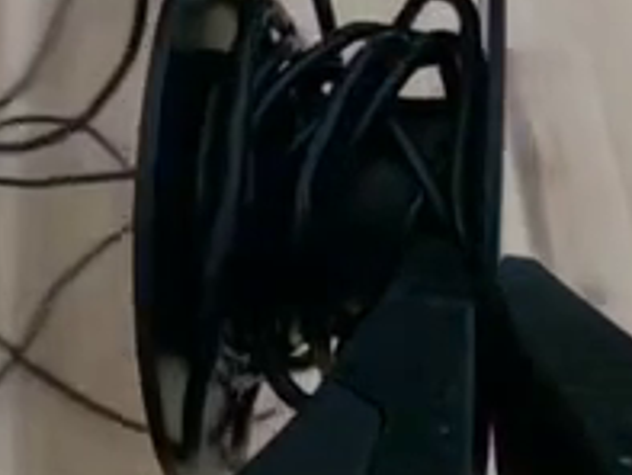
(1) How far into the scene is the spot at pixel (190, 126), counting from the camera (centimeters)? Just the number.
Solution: 11
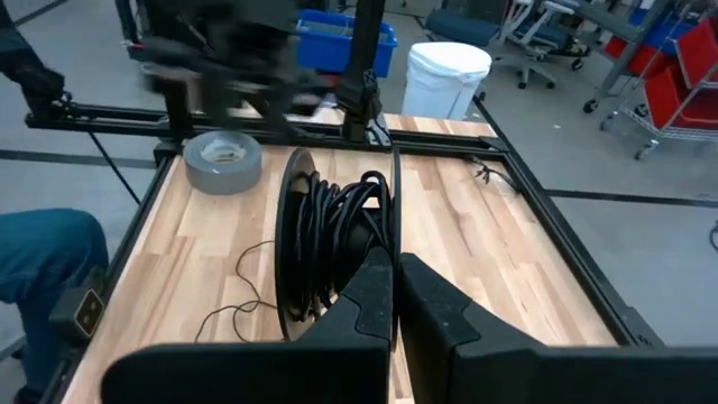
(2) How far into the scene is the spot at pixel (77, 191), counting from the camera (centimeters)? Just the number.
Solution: 159
